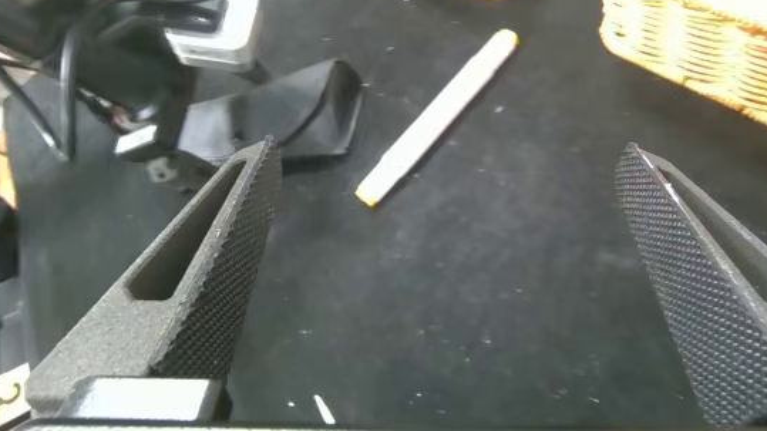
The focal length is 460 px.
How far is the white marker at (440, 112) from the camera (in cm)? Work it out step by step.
True span: about 15.5 cm
Edge pixels: (363, 200), (513, 32)
Apparent span = sqrt((513 - 363)^2 + (200 - 32)^2) = 225 px
Distance from the camera = focal length * true span / apparent span = 460 * 15.5 / 225 = 31.7 cm
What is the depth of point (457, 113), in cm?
31.2
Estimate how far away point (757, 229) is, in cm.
21.0
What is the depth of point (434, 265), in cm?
27.1
